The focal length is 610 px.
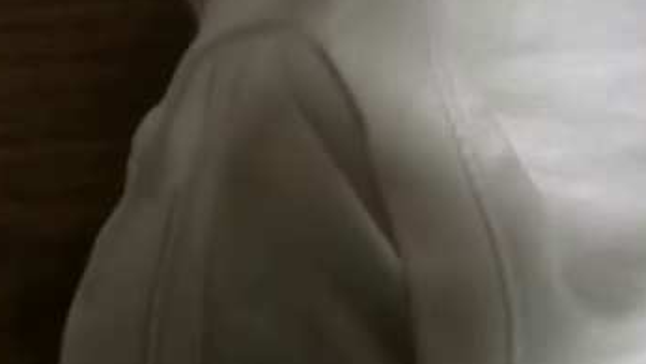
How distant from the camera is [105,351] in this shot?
106 mm

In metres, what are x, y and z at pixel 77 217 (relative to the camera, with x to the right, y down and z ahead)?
(-0.043, 0.007, 0.113)

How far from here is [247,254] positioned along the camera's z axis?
0.369 ft

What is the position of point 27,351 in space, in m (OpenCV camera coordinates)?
(-0.050, 0.029, 0.107)

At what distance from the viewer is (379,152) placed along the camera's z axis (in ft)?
0.377

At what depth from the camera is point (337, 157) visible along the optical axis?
4.55 inches

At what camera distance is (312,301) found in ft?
0.362

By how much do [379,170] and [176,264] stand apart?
1.59 inches

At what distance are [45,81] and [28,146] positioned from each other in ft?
0.041

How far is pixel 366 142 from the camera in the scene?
0.379 feet

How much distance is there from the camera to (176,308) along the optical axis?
0.109 m

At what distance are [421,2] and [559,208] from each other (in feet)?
0.163

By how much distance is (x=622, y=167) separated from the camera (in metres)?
0.119

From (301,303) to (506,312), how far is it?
38mm

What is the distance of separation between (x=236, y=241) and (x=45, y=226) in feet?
0.107

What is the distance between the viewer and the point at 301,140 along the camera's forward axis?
117 mm

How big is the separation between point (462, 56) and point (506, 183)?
0.090 feet

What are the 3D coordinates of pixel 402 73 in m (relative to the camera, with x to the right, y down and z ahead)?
(0.016, -0.021, 0.120)
